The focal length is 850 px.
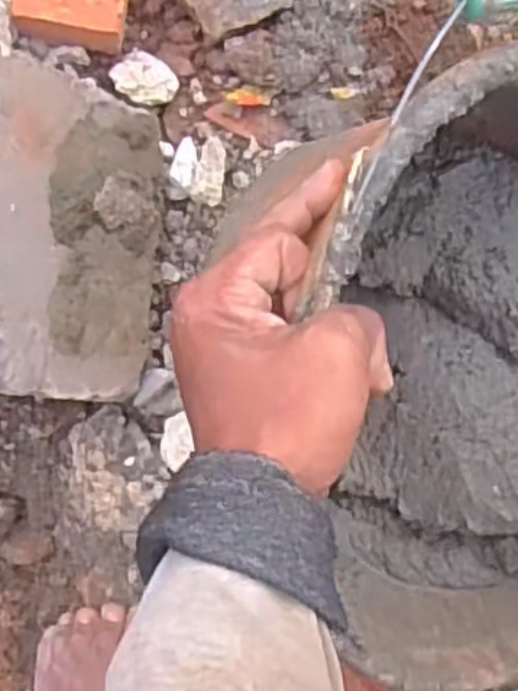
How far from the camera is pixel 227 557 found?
274 mm

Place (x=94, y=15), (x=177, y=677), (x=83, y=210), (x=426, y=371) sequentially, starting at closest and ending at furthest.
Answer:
(x=177, y=677)
(x=426, y=371)
(x=83, y=210)
(x=94, y=15)

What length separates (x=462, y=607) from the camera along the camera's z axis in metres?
0.474

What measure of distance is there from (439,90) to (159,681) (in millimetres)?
229

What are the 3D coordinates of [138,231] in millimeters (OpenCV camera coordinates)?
(-82, -77, 565)

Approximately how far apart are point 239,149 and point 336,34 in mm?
110

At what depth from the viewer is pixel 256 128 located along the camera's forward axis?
611mm

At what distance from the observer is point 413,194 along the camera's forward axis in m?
0.446

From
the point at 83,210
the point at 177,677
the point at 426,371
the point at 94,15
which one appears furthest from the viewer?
the point at 94,15

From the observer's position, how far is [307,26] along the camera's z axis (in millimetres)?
614

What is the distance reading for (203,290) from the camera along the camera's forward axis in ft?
1.036

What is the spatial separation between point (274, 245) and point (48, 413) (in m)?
0.363

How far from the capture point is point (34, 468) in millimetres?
636

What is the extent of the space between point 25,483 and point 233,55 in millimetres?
352

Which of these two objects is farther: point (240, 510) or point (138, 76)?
point (138, 76)

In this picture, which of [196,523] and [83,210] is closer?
[196,523]

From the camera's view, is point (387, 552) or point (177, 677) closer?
point (177, 677)

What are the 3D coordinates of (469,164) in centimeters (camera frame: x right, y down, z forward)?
(11.2, -9.6, 44.6)

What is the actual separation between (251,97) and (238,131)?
0.026 meters

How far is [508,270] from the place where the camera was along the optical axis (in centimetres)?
44.6

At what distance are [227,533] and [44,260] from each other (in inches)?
11.20

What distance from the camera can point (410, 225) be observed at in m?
0.447

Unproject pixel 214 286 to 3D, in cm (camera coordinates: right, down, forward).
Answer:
(-1.7, -2.2, 31.6)
